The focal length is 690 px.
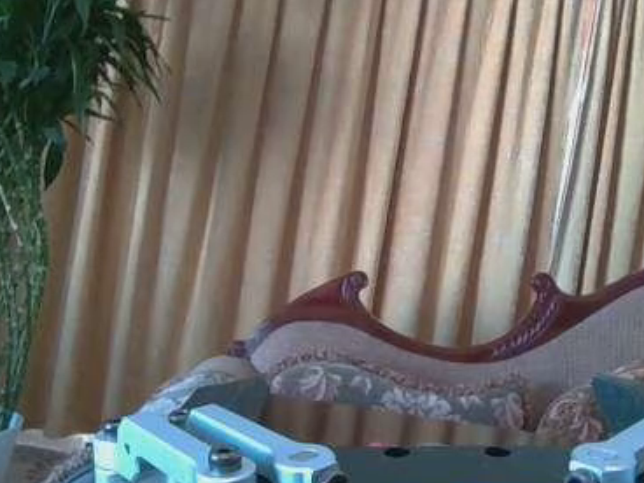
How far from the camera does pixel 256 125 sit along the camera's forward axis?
2636mm

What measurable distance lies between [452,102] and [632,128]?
27.87 inches

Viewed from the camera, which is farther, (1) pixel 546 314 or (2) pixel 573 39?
(2) pixel 573 39

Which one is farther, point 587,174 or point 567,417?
point 587,174

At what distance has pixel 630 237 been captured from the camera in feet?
8.399

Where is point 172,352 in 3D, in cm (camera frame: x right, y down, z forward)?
(-55.8, 42.0, 269.3)

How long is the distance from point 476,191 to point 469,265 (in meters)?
0.280

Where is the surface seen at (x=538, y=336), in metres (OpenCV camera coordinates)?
(0.656, 0.289, 2.036)

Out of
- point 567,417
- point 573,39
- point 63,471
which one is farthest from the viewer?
point 573,39

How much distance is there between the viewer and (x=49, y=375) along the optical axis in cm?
269.4

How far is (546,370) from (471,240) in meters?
0.714

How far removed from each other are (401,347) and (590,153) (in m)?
1.124

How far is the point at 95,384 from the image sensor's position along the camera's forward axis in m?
2.689

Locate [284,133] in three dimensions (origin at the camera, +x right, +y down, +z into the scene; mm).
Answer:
(-136, -408, 2631)

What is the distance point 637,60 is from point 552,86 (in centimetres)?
36.1

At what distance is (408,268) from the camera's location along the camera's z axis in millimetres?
2580

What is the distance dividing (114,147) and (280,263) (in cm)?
75.7

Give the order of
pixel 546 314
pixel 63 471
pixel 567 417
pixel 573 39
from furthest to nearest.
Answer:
1. pixel 573 39
2. pixel 546 314
3. pixel 567 417
4. pixel 63 471

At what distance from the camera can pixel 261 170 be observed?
104.14 inches

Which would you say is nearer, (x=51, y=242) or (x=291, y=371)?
(x=291, y=371)

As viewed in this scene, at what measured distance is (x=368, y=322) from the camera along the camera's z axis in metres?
2.067

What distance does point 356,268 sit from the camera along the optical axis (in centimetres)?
261.1

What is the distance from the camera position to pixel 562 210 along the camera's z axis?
252.9cm
